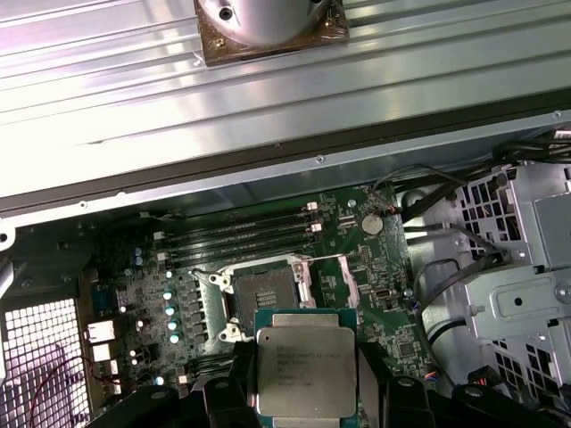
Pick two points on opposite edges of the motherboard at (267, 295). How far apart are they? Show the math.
Real size ≈ 29.8 cm
Edge pixels: (98, 317), (409, 278)
Size in pixels = √((409 − 98)² + (317 − 278)²) = 313 px
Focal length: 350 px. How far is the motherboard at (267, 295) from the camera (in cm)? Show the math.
Distance from the camera = focal length × real size / size in pixels = 350 × 29.8 / 313 = 33.3 cm
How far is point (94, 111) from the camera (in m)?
0.382
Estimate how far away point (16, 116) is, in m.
0.380
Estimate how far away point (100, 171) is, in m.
0.376
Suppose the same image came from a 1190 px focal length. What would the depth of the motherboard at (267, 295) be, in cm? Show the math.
Distance from the camera = focal length × real size / size in pixels = 1190 × 29.8 / 313 = 113.3 cm
